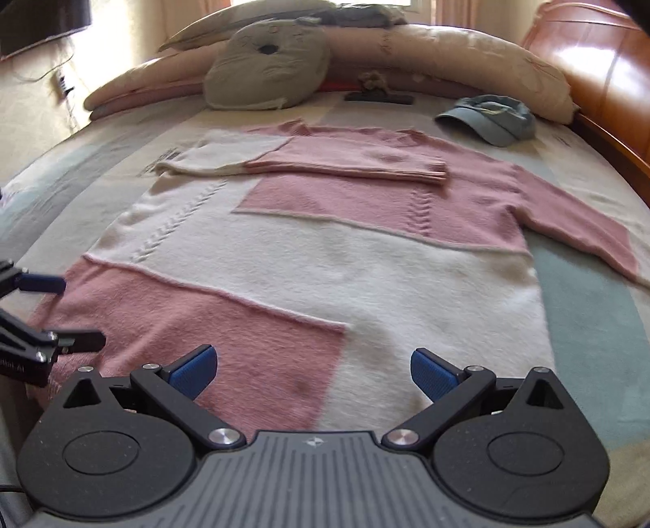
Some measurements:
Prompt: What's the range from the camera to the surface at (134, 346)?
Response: Its depth is about 7.1 inches.

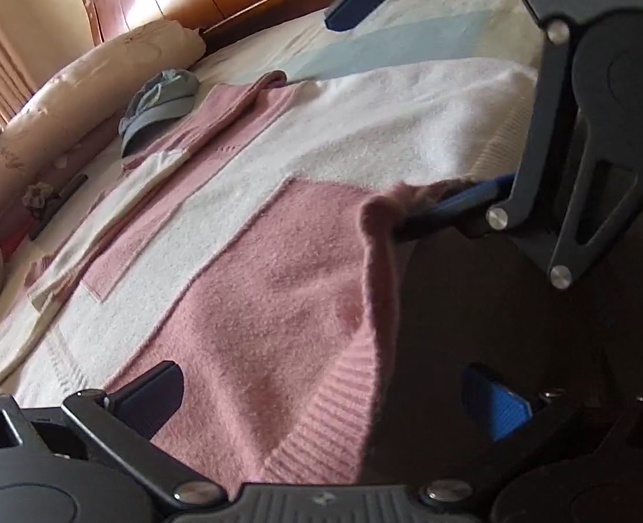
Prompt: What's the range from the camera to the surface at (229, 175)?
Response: Its depth is about 13.1 inches.

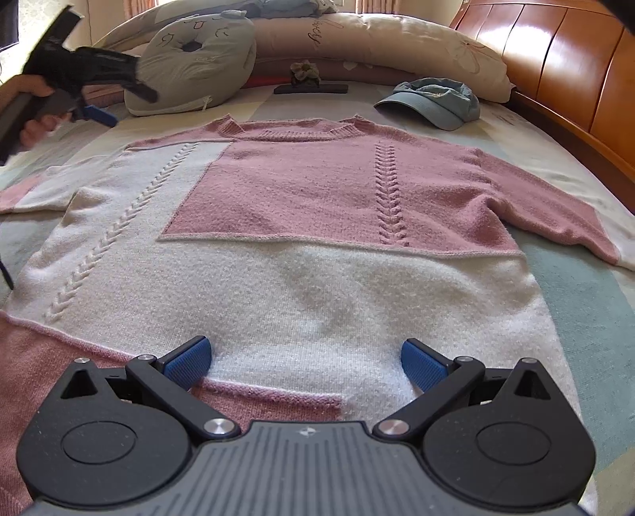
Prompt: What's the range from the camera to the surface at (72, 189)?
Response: Its depth is about 11.1 inches.

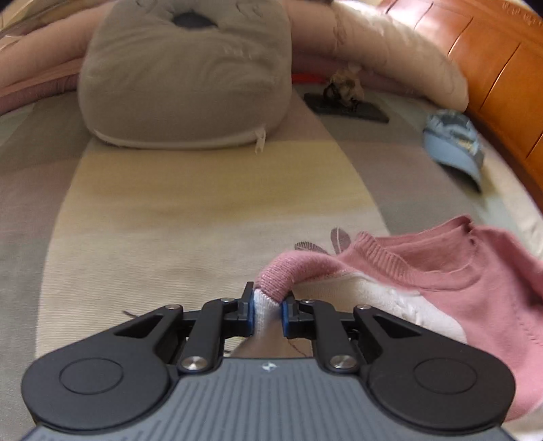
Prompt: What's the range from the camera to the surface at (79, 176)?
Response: Its depth is about 8.9 inches.

